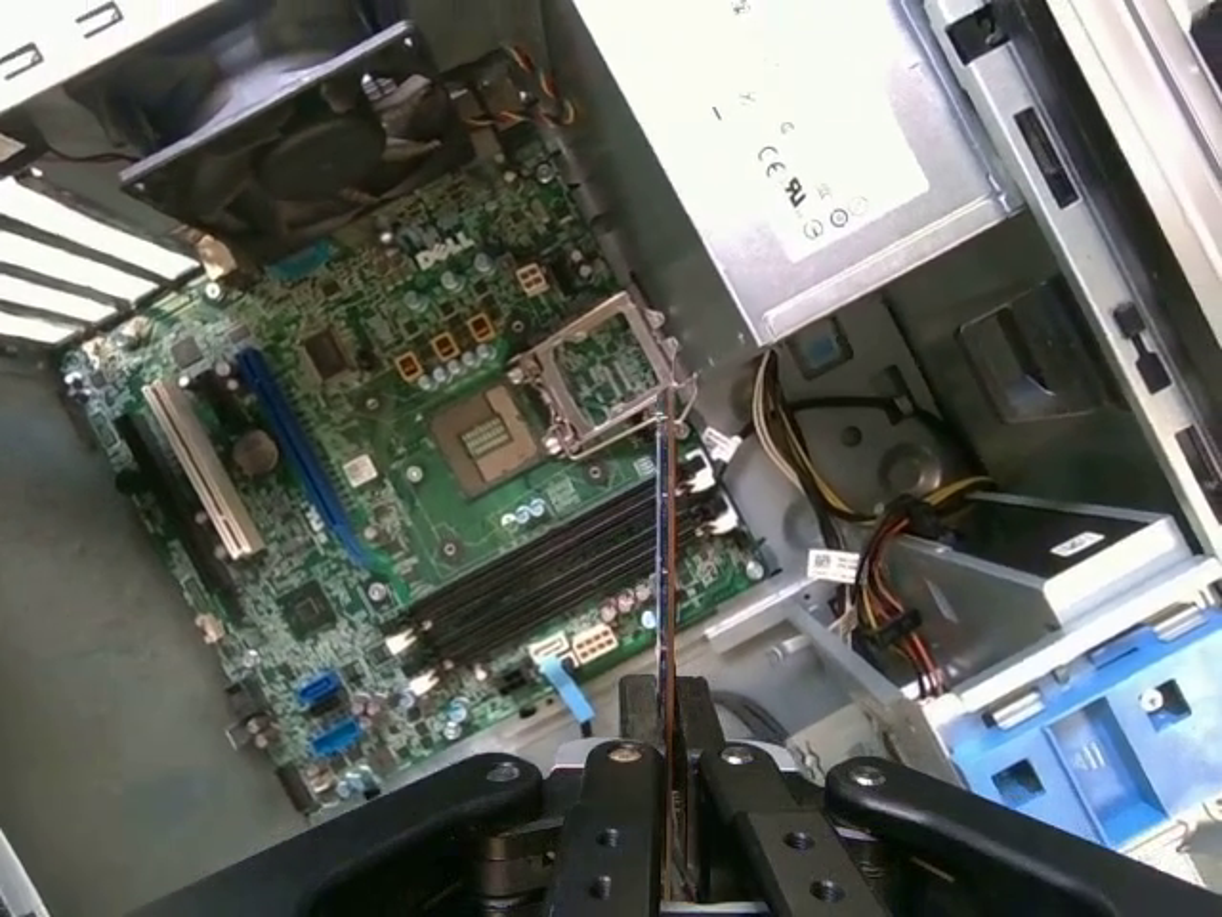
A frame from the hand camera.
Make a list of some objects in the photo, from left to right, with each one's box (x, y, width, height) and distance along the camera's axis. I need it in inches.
- green computer motherboard: [65, 143, 697, 667]; 13.6 in
- black cooling fan: [73, 0, 399, 264]; 8.3 in
- black memory slot: [115, 415, 126, 200]; 13.3 in
- white expansion slot: [143, 380, 122, 180]; 13.0 in
- blue expansion slot: [237, 348, 133, 219]; 13.2 in
- blue expansion slot: [296, 671, 46, 36]; 13.5 in
- blue expansion slot: [311, 716, 50, 41]; 13.6 in
- black memory slot: [426, 506, 280, 157]; 13.5 in
- multicolored cable bundle: [466, 44, 113, 84]; 11.2 in

